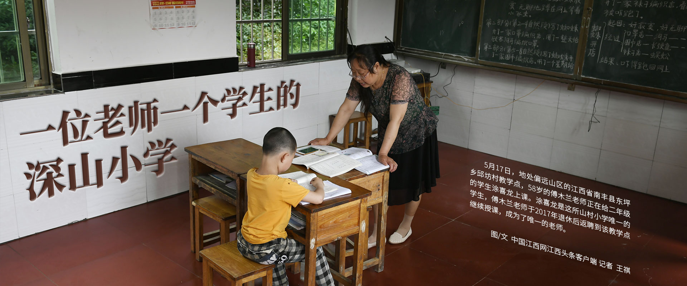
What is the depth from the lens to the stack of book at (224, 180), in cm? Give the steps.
Edge pixels: (210, 173), (235, 189)
Real size across the view ≈ 18.4 cm
Size in pixels = √((235 − 210)² + (189 − 173)²) = 30 px
Focal length ≈ 540 px
Distance = focal length × real size / size in pixels = 540 × 18.4 / 30 = 331.2 cm
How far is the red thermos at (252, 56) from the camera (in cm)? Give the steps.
Edge pixels: (251, 42), (251, 67)
Real size across the view ≈ 21.8 cm
Size in pixels = 67 − 42 = 25 px
Distance = focal length × real size / size in pixels = 540 × 21.8 / 25 = 470.9 cm
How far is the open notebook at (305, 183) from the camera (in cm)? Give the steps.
Edge pixels: (278, 175), (350, 192)
Real size across the view ≈ 37.2 cm
Size in pixels = √((350 − 278)² + (192 − 175)²) = 74 px
Distance = focal length × real size / size in pixels = 540 × 37.2 / 74 = 271.5 cm
